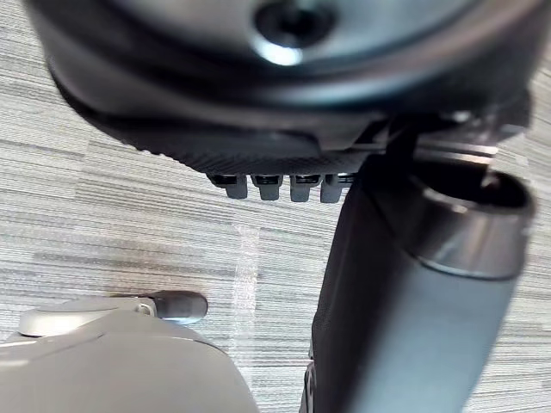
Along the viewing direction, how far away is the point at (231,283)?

around 55.6cm

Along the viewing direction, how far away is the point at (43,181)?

around 47.9cm

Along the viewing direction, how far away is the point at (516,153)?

around 93.9cm

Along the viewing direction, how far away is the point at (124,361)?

around 17.1cm

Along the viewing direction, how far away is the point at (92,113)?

around 5.6cm

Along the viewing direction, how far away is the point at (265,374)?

around 55.8cm

